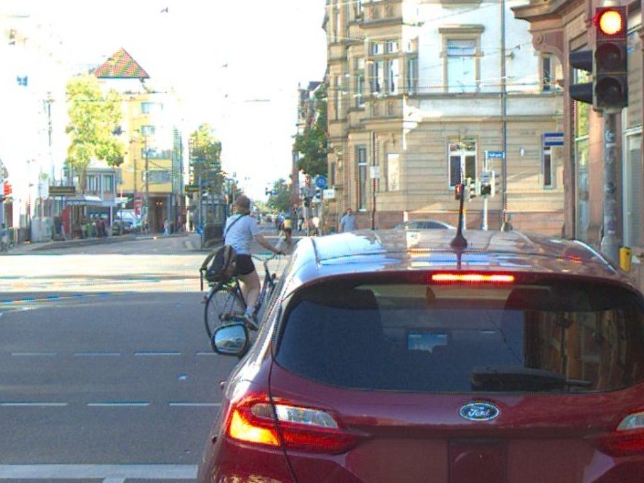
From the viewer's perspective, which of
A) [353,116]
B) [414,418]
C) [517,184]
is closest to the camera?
[414,418]

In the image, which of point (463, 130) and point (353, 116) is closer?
point (463, 130)

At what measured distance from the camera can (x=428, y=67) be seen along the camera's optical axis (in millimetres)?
62656

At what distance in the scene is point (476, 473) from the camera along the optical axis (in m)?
4.20

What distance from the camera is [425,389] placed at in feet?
14.0

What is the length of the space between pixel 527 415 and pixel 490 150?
5880 centimetres

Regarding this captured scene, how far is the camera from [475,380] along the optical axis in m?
4.23

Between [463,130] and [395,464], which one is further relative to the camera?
[463,130]

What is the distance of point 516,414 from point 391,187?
195ft

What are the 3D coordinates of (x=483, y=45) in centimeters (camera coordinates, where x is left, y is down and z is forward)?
(-689, -800, 6242)

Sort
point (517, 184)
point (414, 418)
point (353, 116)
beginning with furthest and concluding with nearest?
point (353, 116), point (517, 184), point (414, 418)

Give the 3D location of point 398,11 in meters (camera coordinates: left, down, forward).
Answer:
(-3.25, -9.28, 62.14)

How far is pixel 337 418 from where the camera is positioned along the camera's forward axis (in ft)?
14.5

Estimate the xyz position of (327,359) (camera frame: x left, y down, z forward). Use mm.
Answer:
(-17, 333, 4366)

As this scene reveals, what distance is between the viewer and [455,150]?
6852 centimetres

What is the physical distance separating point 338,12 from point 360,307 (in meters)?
74.6

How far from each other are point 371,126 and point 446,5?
5905mm

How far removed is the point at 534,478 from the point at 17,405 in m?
8.61

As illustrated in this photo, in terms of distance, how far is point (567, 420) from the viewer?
421 cm

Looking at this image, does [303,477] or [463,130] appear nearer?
[303,477]

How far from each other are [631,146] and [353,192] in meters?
50.2

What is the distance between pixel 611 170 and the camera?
19.8m

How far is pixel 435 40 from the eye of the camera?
62.6m
